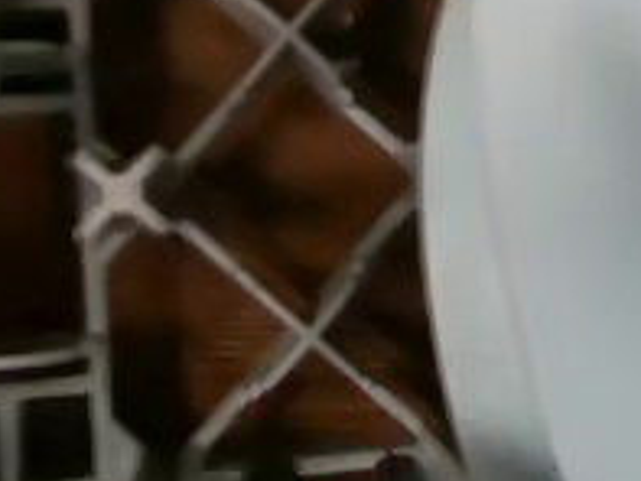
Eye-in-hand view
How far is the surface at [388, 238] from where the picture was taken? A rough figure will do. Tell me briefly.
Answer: From where the picture was taken, the surface at [388, 238] is about 21 cm away.
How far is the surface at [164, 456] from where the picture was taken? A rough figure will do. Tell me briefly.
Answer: From where the picture was taken, the surface at [164, 456] is about 21 cm away.
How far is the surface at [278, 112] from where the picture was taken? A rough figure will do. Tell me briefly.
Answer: From where the picture was taken, the surface at [278, 112] is about 21 cm away.
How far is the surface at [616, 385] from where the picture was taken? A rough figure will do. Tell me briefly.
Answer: From where the picture was taken, the surface at [616, 385] is about 8 cm away.
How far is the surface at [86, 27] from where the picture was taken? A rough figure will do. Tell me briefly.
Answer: From where the picture was taken, the surface at [86, 27] is about 20 cm away.
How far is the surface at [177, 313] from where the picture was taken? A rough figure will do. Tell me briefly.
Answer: From where the picture was taken, the surface at [177, 313] is about 21 cm away.
